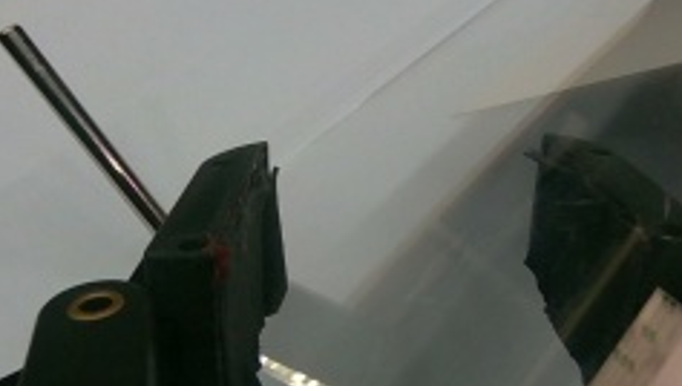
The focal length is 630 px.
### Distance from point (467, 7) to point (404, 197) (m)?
0.097 m.

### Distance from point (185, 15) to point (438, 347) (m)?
0.164 m.

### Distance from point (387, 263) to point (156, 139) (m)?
0.087 m.

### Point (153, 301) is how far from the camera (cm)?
7.5 cm.

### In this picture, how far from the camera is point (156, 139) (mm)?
200 mm.

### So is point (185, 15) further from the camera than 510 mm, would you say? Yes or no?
No.

